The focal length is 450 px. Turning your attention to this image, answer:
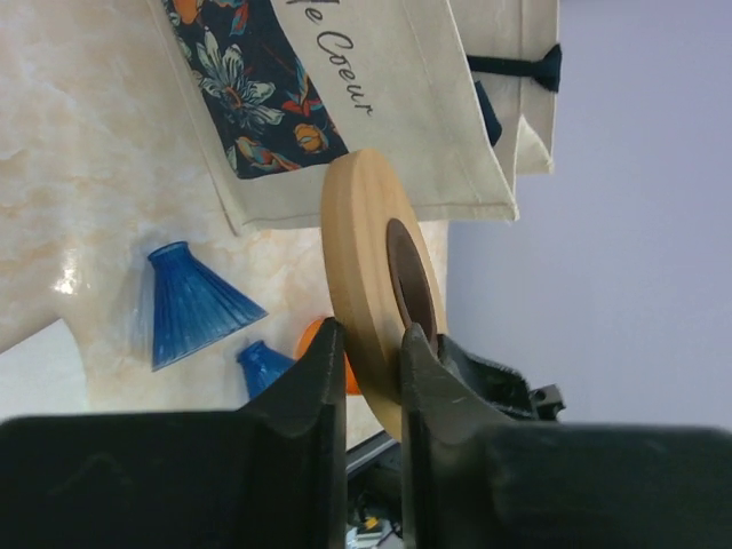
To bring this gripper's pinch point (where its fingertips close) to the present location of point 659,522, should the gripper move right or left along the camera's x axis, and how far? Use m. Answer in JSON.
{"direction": "right", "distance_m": 0.018}

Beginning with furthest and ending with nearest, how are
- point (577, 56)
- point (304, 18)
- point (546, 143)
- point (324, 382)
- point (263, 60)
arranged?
point (577, 56)
point (546, 143)
point (263, 60)
point (304, 18)
point (324, 382)

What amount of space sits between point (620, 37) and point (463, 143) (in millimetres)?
639

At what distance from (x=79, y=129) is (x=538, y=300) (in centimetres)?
69.9

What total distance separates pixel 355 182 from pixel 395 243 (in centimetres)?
3.5

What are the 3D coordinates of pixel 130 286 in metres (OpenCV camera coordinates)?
(-0.182, 0.009, 0.335)

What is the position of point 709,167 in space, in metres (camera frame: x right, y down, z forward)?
(0.491, -0.156, 0.641)

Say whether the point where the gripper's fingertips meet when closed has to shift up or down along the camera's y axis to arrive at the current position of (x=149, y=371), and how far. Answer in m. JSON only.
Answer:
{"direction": "down", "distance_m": 0.057}

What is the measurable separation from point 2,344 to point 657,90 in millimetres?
840

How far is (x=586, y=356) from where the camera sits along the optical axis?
2.422ft

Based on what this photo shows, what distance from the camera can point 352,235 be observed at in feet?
0.442

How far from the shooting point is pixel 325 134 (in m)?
0.300

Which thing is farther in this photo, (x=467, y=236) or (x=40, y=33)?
(x=467, y=236)

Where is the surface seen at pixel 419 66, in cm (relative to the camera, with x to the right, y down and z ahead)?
(2.5, -10.9, 23.2)

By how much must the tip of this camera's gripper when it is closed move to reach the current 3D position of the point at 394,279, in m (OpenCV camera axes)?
(0.007, -0.018, 0.007)

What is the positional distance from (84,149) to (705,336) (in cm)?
78.8

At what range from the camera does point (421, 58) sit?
22.7cm

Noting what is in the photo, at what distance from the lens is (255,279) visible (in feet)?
1.432

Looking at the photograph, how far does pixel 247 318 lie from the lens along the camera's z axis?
35.5 centimetres

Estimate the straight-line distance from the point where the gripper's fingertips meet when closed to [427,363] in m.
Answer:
0.047

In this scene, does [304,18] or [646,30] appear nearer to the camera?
[304,18]

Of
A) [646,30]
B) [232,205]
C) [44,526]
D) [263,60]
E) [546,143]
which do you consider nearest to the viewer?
[44,526]

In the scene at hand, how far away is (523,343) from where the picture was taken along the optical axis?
79.5 cm

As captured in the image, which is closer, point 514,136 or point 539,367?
point 514,136

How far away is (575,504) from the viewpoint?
3.0cm

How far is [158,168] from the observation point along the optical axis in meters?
0.348

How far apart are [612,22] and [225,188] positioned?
0.682 m
